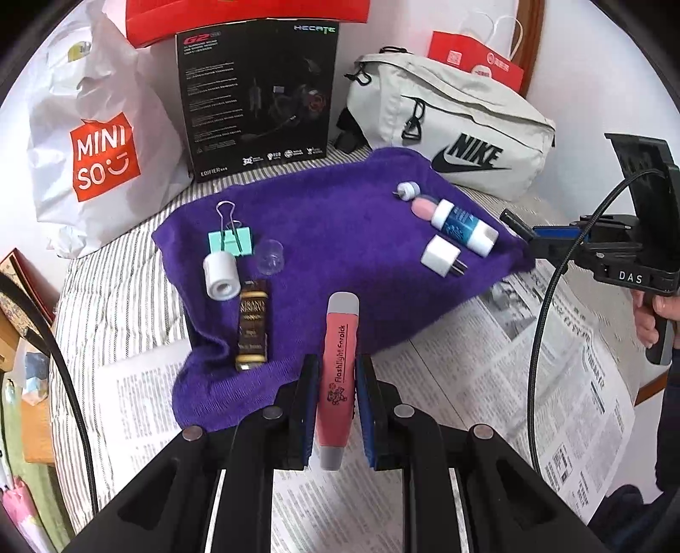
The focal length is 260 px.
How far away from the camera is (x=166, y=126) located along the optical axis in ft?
0.715

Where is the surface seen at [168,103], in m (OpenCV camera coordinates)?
(-0.214, -0.246, 0.212)

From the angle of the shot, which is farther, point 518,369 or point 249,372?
point 518,369

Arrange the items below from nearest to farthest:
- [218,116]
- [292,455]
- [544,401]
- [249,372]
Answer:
1. [292,455]
2. [249,372]
3. [544,401]
4. [218,116]

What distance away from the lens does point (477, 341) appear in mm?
210

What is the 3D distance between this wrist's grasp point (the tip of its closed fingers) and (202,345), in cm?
9.3

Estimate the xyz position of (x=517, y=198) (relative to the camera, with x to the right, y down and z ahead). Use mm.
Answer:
(343, -182, 381)

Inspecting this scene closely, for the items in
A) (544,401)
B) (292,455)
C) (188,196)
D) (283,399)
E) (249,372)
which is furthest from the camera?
(188,196)

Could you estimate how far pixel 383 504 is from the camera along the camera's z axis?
0.419 ft

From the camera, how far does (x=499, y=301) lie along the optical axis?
240 millimetres

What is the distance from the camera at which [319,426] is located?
0.108 meters

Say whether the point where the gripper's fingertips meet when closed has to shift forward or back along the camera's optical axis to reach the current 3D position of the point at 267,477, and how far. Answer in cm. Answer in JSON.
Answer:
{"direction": "back", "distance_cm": 7.7}

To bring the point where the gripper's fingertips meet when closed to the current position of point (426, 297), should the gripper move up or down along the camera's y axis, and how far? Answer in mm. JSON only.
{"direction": "up", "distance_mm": 33}

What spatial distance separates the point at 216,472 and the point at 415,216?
0.313 m

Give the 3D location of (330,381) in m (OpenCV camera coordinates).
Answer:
(-0.002, 0.039, 0.114)

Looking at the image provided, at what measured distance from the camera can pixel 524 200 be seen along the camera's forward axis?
1.320ft

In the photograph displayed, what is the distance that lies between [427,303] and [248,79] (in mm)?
340

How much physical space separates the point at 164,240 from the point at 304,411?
22.5 cm

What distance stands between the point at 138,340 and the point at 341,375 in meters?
0.194

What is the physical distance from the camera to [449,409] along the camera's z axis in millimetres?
173

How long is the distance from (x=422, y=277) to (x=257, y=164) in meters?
0.289

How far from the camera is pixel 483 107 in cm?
28.2

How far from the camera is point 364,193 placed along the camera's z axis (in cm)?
31.5

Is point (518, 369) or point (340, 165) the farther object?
point (340, 165)

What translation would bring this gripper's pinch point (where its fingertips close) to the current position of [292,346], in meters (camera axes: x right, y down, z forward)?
(-0.032, 0.004, 0.060)

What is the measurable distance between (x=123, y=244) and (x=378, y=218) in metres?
0.325

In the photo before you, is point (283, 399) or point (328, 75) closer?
point (283, 399)
